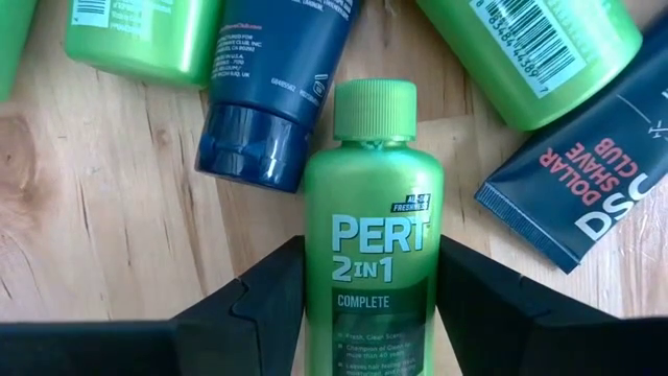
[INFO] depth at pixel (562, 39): 8.4 centimetres
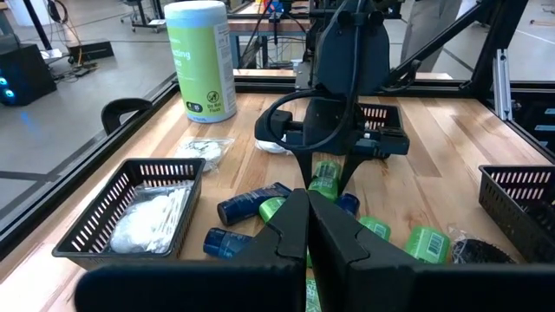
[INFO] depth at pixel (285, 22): 161.9 centimetres
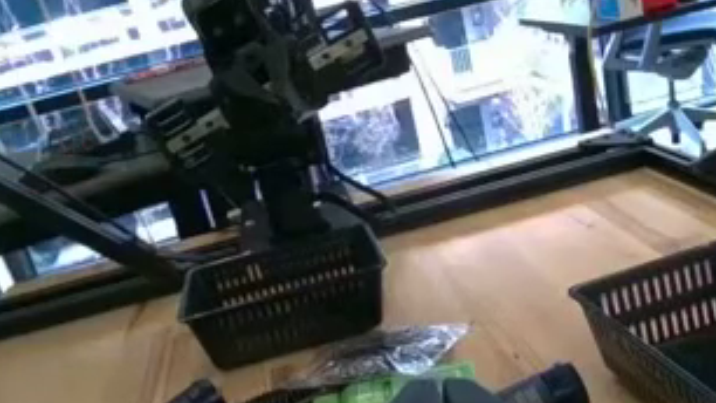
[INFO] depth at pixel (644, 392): 39.9 centimetres
